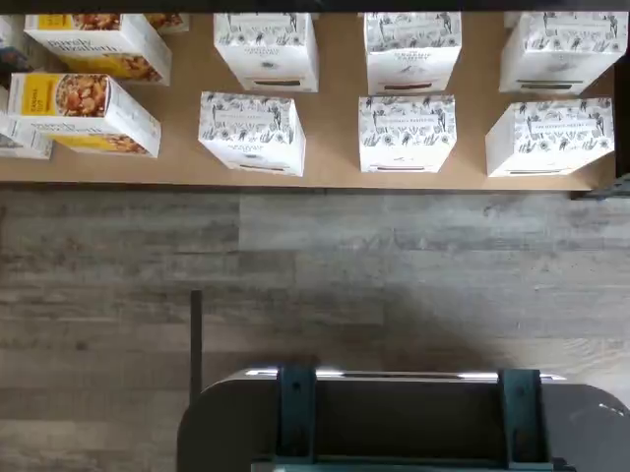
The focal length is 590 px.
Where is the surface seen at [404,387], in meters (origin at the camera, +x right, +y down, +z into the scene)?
(0.086, 0.150, 0.633)

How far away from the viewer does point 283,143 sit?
770 millimetres

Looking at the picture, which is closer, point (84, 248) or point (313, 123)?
point (313, 123)

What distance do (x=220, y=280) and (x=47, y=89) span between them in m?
0.402

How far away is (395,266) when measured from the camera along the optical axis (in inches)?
39.43

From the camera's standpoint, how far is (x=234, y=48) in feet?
2.638

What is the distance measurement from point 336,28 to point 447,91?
21.0 centimetres

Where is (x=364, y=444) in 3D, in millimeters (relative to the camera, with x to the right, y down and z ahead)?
(44, 209, 629)

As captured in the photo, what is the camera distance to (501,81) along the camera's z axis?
93.2 centimetres

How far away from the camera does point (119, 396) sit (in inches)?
40.09

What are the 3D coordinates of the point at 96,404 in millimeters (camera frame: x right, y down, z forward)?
(-387, 270, 1020)

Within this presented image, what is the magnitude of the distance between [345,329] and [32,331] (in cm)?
54.3

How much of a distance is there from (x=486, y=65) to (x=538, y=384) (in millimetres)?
560

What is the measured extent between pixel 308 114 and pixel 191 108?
0.634 feet

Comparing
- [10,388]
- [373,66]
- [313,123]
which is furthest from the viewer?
[10,388]

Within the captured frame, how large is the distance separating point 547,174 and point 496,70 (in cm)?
18.6

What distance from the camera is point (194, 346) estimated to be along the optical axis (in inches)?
40.01

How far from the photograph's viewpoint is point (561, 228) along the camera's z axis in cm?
98.6

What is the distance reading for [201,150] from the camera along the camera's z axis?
971 millimetres

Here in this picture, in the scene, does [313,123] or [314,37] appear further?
[313,123]

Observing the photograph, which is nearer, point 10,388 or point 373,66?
point 373,66

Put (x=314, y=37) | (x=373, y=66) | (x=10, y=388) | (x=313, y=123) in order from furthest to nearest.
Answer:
(x=10, y=388) → (x=313, y=123) → (x=314, y=37) → (x=373, y=66)

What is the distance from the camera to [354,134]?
957 mm
